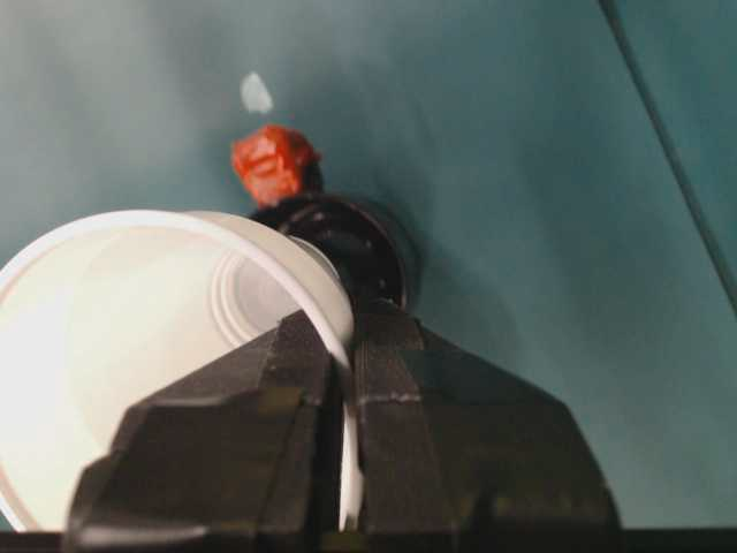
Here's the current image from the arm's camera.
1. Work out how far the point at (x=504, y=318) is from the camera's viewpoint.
32.3 centimetres
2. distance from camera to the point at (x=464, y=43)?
30.8 centimetres
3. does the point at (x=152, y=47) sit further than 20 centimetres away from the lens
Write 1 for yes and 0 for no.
1
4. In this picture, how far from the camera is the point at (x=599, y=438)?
32.5 centimetres
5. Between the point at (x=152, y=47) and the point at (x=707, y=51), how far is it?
24.3 centimetres
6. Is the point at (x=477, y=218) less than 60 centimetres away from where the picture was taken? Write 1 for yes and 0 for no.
1
